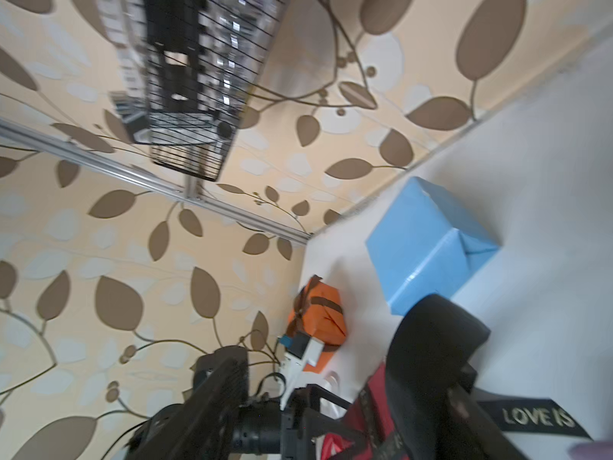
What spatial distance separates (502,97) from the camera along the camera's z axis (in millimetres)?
368

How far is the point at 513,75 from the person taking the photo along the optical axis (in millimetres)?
343

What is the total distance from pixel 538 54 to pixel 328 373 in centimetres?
63.4

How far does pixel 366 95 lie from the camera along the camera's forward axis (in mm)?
414

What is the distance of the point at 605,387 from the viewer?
0.631 ft

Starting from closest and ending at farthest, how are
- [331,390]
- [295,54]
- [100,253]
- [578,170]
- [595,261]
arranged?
[595,261] < [578,170] < [295,54] < [331,390] < [100,253]

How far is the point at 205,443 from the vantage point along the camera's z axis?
68mm

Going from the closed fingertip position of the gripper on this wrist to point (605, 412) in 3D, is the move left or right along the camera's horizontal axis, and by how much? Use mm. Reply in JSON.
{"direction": "right", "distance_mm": 228}

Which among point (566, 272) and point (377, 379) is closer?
point (566, 272)

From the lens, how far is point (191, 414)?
0.067 meters

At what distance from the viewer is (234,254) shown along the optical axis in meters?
0.920

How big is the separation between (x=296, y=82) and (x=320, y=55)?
0.059m

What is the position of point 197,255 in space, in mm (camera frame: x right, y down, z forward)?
(-355, 76, 876)

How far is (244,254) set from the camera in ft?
3.061

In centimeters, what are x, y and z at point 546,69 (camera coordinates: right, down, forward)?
(31.8, -19.9, 31.5)

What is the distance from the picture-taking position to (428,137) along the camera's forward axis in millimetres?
457

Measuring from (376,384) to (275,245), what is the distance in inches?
27.22

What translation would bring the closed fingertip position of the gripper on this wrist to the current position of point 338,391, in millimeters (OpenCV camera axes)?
(59, 255, 428)

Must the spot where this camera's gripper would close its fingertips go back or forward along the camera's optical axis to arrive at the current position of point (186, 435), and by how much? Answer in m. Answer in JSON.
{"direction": "back", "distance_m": 0.035}

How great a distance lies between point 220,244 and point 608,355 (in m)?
0.899

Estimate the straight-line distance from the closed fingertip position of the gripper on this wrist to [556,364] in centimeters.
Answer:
26.6

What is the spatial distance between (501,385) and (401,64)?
0.399m

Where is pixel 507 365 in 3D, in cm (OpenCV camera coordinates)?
(21.3, 13.4, 25.9)

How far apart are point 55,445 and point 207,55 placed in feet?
2.928

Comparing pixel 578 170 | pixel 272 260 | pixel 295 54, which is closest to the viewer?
pixel 578 170

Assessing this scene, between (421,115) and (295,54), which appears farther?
(421,115)
